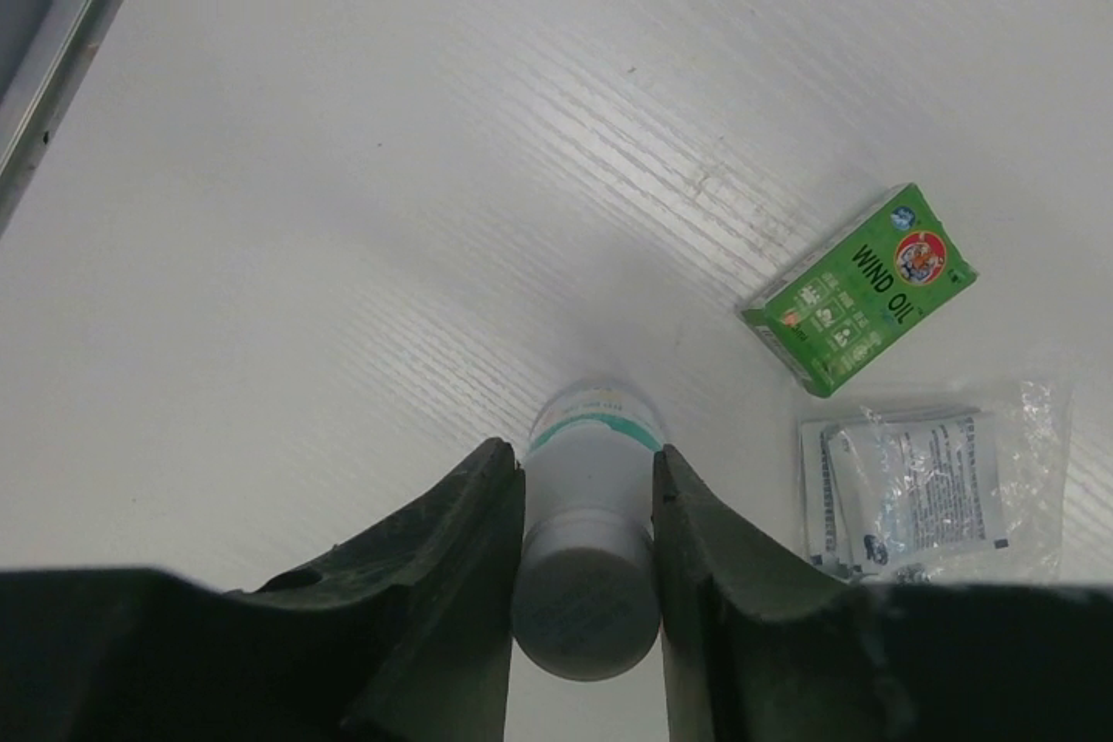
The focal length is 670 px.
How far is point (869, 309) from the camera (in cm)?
19.1
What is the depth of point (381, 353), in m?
0.218
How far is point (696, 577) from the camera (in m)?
0.078
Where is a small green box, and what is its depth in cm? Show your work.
Location: (875, 279)
Endpoints: (777, 355), (942, 226)
Size in the image = √((942 - 777)² + (355 - 226)²) = 209 px
Actual size ≈ 5.8 cm
Depth = focal length · actual size / size in the image = 670 · 5.8 / 209 = 18.6 cm
